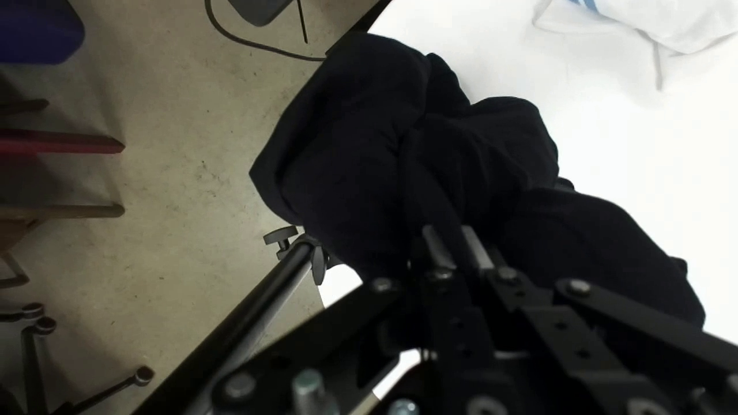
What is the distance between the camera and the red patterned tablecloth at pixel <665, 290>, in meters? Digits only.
Not in this picture.
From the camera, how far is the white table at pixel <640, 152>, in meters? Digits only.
0.59
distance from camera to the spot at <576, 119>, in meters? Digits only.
0.59
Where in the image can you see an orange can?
No orange can in view.
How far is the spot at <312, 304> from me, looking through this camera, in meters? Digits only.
1.56
